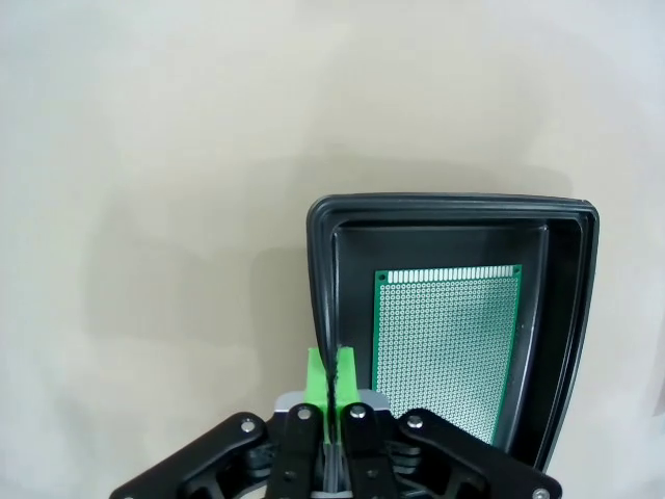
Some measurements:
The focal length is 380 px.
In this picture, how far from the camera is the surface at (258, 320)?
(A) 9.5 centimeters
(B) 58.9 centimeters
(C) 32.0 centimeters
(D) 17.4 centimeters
(D) 17.4 centimeters
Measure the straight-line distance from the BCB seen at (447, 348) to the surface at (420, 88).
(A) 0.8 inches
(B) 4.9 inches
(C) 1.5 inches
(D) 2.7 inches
(B) 4.9 inches
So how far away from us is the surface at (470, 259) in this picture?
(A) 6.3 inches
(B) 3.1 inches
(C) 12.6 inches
(A) 6.3 inches
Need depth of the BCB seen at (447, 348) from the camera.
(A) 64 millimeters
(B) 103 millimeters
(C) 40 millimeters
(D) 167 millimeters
(D) 167 millimeters
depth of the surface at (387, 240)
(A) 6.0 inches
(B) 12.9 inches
(A) 6.0 inches
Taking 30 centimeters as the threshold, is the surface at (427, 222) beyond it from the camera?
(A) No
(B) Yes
(A) No
